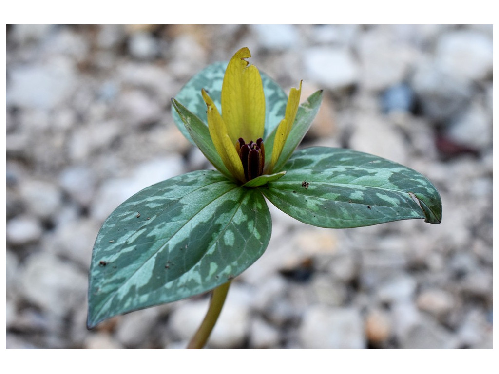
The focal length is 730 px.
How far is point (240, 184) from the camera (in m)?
0.258
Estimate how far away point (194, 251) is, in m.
0.231
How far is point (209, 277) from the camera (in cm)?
22.3
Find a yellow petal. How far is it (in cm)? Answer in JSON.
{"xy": [242, 99], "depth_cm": 25.6}
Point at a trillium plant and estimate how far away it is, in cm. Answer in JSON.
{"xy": [234, 195], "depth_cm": 25.2}
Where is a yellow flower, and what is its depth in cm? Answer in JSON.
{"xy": [246, 120], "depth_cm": 26.1}
